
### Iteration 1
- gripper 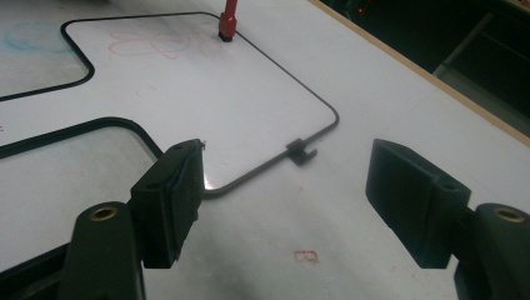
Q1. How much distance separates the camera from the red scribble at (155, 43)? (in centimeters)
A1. Around 23.9 cm.

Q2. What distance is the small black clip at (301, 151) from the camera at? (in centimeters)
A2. Close to 20.2 cm.

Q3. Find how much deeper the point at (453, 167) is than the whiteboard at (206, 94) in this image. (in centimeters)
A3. Roughly 3.9 cm farther from the camera.


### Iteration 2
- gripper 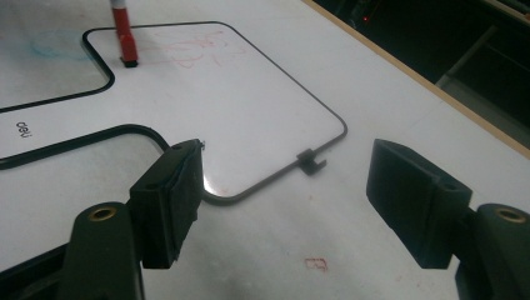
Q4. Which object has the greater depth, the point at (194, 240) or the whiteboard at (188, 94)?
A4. The whiteboard at (188, 94) is further.

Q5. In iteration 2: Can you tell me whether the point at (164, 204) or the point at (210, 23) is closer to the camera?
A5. The point at (164, 204), it seems.

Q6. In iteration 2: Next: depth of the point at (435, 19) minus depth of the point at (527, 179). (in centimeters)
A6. It's 115.5 cm farther away.


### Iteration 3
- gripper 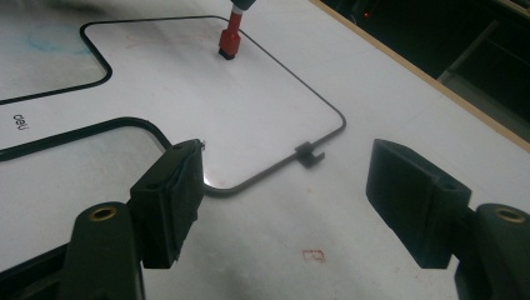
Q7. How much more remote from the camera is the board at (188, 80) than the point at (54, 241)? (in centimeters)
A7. By about 10.0 cm.

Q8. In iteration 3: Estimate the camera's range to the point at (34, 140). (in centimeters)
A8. Its depth is about 14.7 cm.

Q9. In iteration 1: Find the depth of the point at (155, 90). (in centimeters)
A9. It's 19.9 cm away.


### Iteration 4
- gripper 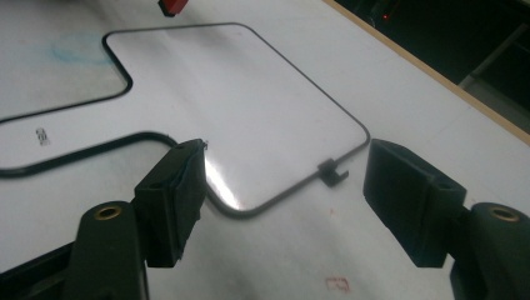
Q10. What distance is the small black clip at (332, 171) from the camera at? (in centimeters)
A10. Roughly 19.9 cm from the viewpoint.

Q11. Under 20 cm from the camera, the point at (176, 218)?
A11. yes

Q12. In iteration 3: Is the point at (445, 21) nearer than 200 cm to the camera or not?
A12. yes

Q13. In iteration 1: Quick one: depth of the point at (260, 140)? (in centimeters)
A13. Its depth is about 19.6 cm.

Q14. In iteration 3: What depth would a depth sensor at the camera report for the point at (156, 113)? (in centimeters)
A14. Roughly 18.8 cm.

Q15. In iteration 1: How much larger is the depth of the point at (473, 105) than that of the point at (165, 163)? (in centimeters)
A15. About 33.5 cm further away.

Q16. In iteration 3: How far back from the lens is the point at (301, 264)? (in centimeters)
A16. I'd say 15.1 cm.

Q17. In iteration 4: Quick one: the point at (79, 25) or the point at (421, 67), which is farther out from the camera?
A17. The point at (421, 67) is the more distant one.

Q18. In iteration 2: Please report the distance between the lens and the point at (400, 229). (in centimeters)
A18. 8.7 cm.

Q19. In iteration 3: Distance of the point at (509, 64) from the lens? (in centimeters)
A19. I'd say 126.0 cm.

